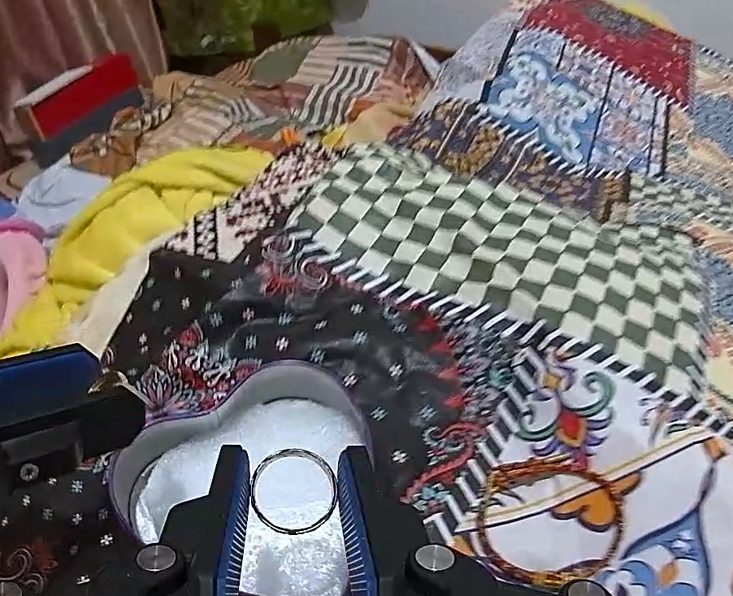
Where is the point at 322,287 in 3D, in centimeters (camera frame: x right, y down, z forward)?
(-2.4, -0.6, 27.2)

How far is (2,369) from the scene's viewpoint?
0.12 meters

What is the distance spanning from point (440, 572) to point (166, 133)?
0.83 meters

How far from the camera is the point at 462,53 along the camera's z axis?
589mm

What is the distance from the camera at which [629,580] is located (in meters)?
0.16

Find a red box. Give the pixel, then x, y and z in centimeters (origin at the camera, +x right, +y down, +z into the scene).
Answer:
(85,97), at (-61.0, -47.0, 94.4)

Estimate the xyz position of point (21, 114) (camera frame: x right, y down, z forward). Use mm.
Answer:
(-765, -448, 900)

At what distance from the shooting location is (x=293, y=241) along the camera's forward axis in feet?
0.92

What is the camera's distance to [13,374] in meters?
0.12

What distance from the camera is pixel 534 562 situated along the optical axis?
17.5 cm

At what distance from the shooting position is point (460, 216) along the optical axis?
29.4cm

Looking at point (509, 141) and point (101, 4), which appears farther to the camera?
point (101, 4)

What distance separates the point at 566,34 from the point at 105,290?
60.7cm

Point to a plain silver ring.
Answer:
[292, 529]

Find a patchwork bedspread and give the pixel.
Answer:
(585, 289)

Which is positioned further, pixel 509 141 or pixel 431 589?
pixel 509 141

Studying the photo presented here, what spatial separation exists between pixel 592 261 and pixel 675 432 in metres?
0.11

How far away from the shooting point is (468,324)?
0.25 meters

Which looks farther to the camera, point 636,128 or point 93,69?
point 93,69

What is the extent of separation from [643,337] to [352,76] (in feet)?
2.85
